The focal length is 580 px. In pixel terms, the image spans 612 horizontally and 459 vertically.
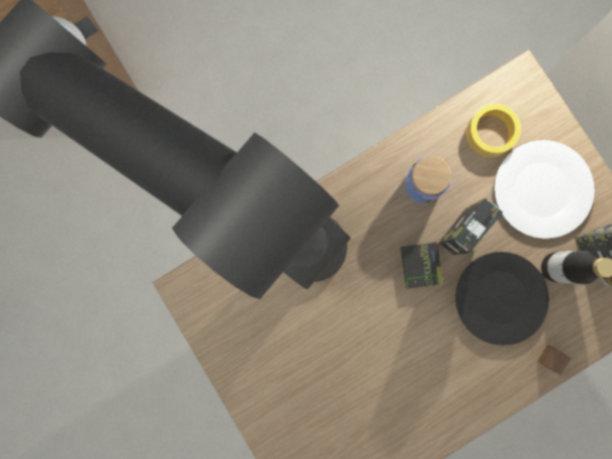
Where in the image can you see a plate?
(502, 298)

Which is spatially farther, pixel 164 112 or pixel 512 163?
pixel 512 163

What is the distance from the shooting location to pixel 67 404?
203.6 centimetres

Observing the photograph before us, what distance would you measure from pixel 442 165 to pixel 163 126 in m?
0.622

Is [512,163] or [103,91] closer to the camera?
[103,91]

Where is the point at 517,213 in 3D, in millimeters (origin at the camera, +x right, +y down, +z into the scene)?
(423, -31, 1130)

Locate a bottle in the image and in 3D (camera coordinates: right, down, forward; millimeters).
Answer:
(576, 267), at (465, 66, 969)

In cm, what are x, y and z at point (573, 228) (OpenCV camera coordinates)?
(52.9, -0.1, 111.4)

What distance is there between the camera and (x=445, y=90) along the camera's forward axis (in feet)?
6.568

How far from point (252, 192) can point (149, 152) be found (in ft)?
0.397

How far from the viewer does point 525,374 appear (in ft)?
3.673

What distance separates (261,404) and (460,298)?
44.8 centimetres

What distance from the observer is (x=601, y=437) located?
1.887 meters

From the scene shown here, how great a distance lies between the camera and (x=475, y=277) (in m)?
1.130

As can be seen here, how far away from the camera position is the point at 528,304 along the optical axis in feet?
3.679

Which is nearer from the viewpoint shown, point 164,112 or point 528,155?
point 164,112

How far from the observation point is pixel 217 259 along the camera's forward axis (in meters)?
0.493

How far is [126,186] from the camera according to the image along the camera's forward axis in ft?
6.790

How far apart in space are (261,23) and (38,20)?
1554 mm
